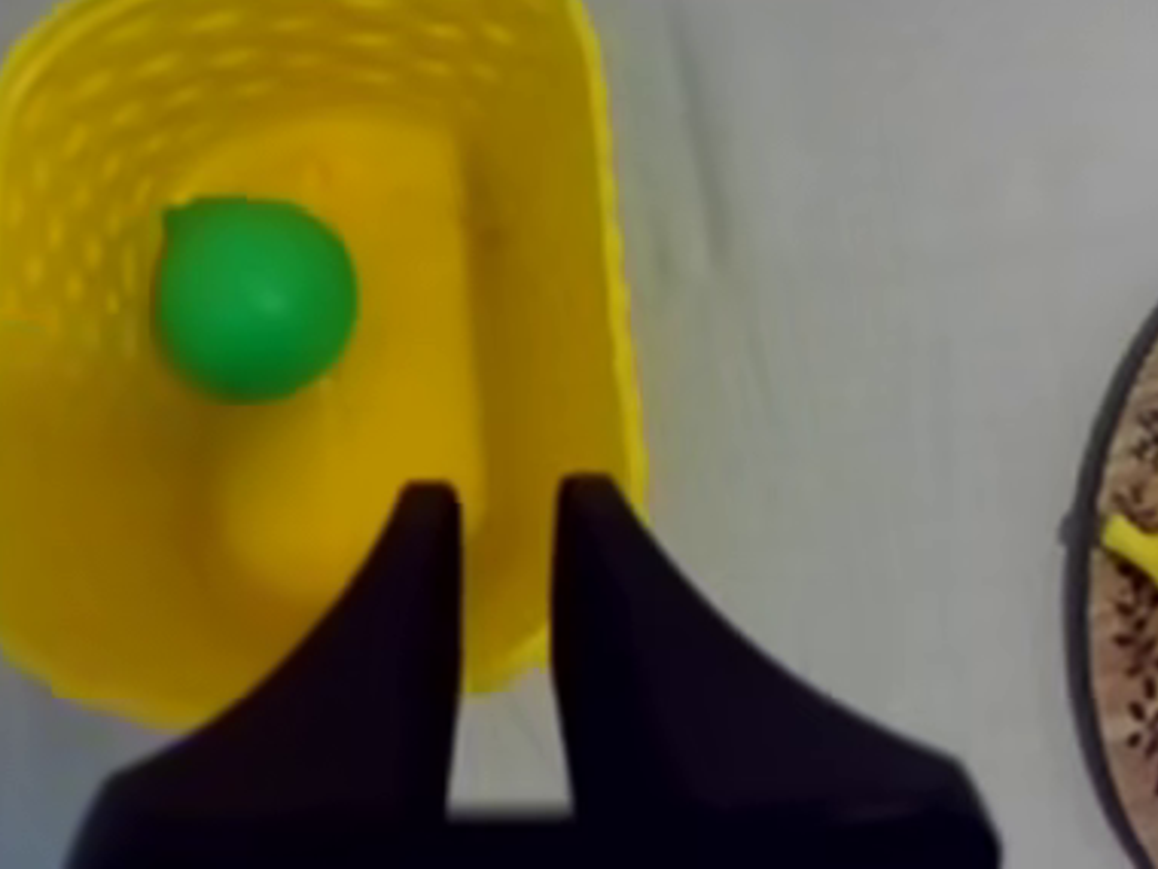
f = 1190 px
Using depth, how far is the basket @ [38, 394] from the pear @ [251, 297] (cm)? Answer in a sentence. The actual distance between the basket @ [38, 394] and the pear @ [251, 297] is close to 7.4 cm.
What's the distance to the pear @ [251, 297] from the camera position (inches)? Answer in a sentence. In camera coordinates, the pear @ [251, 297] has a depth of 14.5 in.
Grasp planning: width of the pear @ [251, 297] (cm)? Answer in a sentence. The true width of the pear @ [251, 297] is 6.5 cm.
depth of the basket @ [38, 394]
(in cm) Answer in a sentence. The basket @ [38, 394] appears at a camera distance of 34.1 cm.
